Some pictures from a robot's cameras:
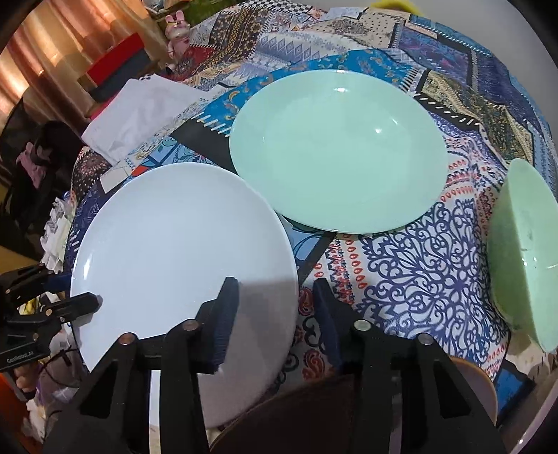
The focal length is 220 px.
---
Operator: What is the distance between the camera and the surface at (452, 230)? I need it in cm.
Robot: 11 cm.
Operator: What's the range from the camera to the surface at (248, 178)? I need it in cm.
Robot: 15 cm.
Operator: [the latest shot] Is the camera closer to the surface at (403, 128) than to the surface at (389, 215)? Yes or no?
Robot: No.
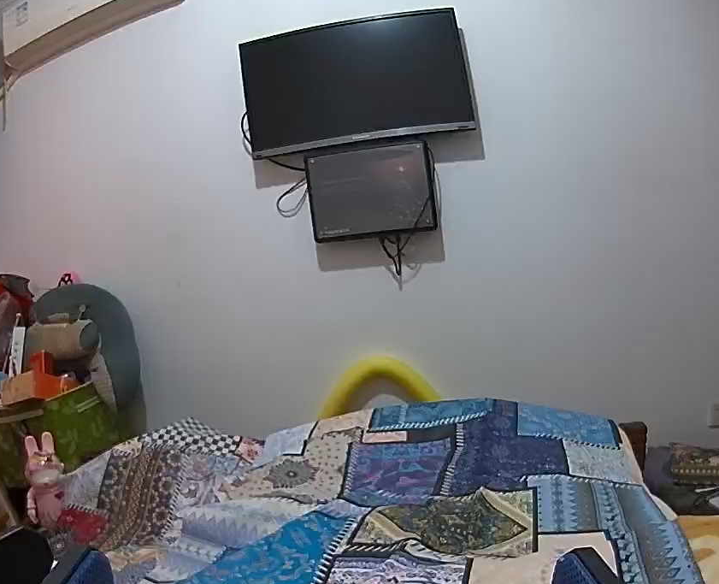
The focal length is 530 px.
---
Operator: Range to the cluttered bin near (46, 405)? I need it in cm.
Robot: 146 cm.
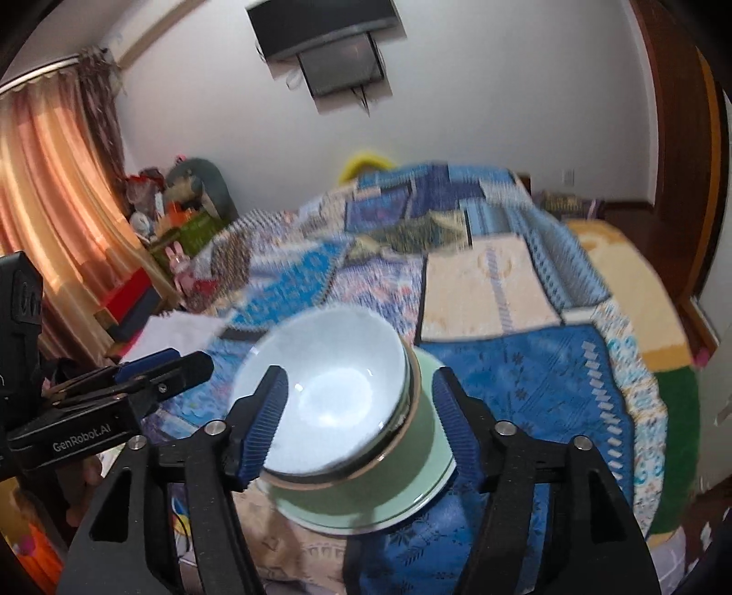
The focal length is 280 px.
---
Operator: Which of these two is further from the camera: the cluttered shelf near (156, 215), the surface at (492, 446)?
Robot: The cluttered shelf near (156, 215).
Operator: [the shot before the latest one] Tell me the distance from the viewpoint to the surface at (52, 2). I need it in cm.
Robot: 172 cm.
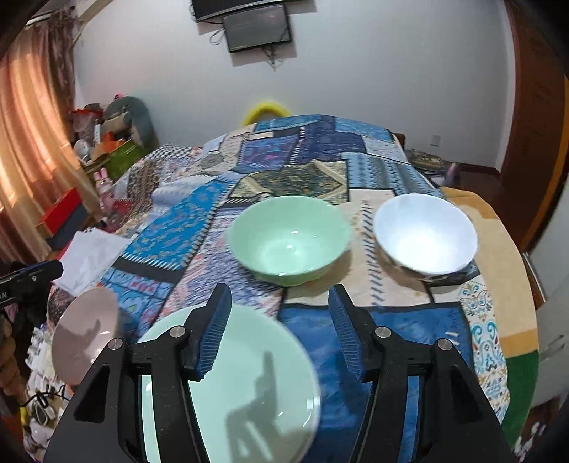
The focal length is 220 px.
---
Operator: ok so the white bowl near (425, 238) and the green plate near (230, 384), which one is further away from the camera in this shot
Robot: The white bowl.
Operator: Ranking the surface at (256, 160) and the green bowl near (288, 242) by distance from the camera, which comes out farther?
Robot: The surface at (256, 160).
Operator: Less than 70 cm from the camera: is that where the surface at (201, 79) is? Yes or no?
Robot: No.
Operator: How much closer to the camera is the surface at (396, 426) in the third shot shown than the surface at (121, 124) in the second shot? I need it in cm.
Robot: 170 cm.
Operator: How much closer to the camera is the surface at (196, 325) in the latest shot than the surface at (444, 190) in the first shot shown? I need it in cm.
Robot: 5 cm.
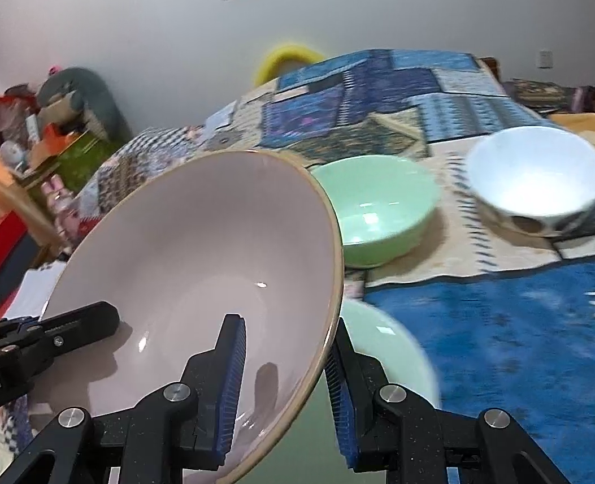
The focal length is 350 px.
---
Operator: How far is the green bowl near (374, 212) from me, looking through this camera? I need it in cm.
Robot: 35 cm.
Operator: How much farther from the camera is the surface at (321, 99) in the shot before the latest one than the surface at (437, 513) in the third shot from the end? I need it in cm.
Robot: 107 cm.
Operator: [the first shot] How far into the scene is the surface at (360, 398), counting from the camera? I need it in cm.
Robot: 4 cm.
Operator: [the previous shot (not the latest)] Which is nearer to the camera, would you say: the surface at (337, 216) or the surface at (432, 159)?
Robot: The surface at (337, 216).
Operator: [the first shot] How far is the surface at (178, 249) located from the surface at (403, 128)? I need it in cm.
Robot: 22 cm.
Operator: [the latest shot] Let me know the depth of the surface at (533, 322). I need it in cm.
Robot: 20 cm.
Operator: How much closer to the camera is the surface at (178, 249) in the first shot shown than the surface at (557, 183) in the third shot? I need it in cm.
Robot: 119 cm.
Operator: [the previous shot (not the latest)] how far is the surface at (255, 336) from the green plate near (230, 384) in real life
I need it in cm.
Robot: 5 cm.
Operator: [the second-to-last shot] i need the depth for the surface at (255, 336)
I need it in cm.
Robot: 19 cm.
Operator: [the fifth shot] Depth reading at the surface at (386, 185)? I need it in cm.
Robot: 34 cm.
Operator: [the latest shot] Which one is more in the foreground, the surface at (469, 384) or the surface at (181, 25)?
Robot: The surface at (469, 384).
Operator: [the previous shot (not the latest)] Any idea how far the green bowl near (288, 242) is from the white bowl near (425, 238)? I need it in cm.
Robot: 20 cm.
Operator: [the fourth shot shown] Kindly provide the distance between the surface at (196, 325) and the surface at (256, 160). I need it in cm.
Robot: 54 cm.
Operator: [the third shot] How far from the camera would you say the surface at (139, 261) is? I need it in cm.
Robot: 137 cm.
